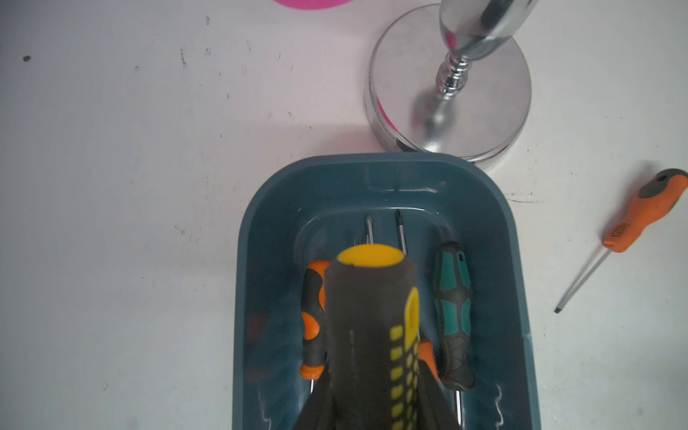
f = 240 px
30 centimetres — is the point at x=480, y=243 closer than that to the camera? yes
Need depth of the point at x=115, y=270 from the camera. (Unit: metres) Around 0.200 metres.
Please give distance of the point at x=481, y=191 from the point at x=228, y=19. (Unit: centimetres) About 28.3 centimetres.
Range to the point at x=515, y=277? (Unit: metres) The depth is 0.140 metres.
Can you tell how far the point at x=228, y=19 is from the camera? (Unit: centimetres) Estimated at 23.8 centimetres.
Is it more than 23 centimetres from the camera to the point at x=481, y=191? no
